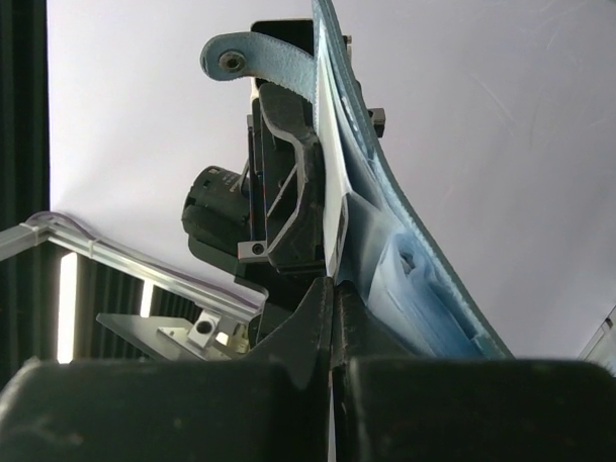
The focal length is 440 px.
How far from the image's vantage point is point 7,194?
7.402 ft

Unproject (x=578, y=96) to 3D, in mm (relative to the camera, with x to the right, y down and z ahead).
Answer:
(328, -164, 506)

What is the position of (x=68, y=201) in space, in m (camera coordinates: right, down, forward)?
(-0.418, -0.051, 0.795)

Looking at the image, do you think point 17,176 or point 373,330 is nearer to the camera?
point 373,330

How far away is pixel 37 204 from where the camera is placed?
2.428 meters

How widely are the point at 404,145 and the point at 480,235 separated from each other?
16.9 centimetres

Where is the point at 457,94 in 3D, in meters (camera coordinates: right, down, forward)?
(0.191, -0.174, 0.546)

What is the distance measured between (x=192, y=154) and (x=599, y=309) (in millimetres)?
644

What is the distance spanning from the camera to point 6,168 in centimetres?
221.3

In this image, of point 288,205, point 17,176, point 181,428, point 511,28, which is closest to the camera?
point 181,428

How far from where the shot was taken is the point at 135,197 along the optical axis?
0.749 m

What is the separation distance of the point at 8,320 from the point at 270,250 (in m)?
2.955

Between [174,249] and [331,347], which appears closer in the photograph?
[331,347]

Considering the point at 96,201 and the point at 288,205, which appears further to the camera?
the point at 96,201

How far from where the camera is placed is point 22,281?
8.454 feet

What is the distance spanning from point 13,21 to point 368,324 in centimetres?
251.0

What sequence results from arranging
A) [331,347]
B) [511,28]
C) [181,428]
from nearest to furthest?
[181,428], [331,347], [511,28]

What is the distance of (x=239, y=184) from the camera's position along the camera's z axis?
0.306m

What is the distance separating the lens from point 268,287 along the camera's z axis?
12.61 inches

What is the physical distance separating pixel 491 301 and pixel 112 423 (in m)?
0.678

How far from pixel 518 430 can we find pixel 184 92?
26.91 inches

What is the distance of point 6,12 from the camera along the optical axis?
78.33 inches

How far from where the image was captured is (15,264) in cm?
250.3
